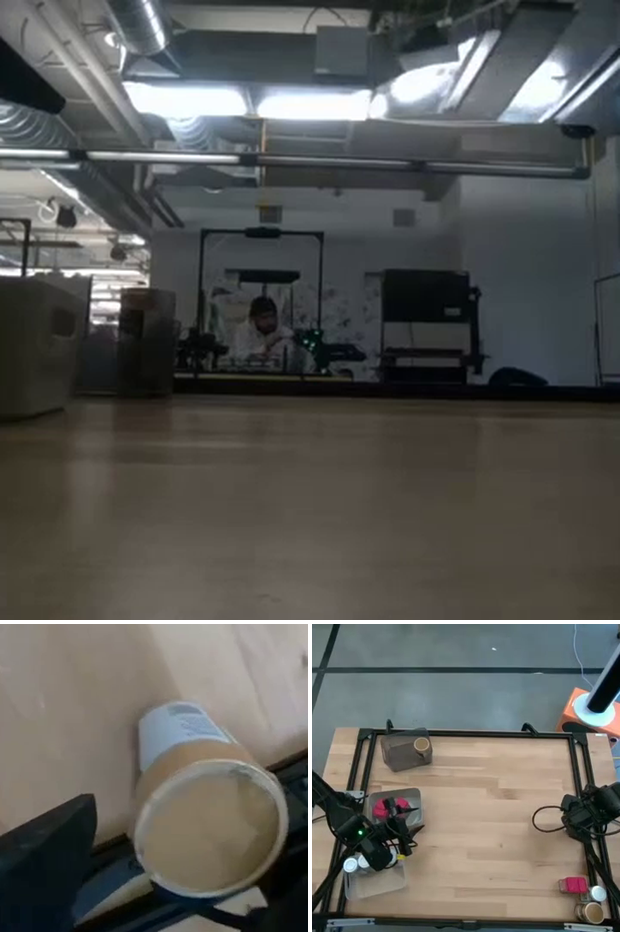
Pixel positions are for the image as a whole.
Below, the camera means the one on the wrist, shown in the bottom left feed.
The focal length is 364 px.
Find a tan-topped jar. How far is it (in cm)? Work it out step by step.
Pixel: (209, 822)
Endpoints: (134, 796), (287, 808)
Apparent span = √((287 − 134)² + (808 − 796)²) = 153 px
Physical span ≈ 5.6 cm
Depth = focal length × physical span / apparent span = 364 × 5.6 / 153 = 13.3 cm
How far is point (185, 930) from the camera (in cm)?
28.3
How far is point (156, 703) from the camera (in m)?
0.227
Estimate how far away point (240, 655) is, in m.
0.225
